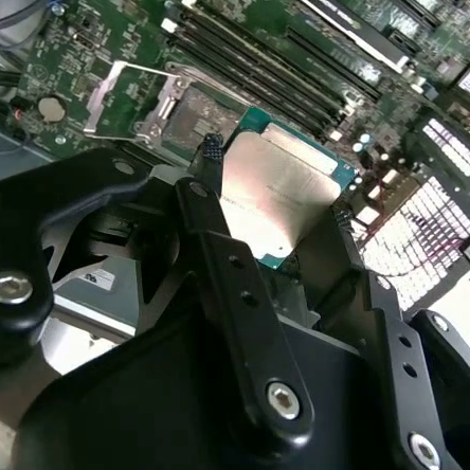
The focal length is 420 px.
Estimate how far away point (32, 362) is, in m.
0.065
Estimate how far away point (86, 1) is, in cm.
29.5
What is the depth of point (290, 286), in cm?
39.1
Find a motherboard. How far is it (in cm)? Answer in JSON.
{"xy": [152, 61], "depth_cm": 31.7}
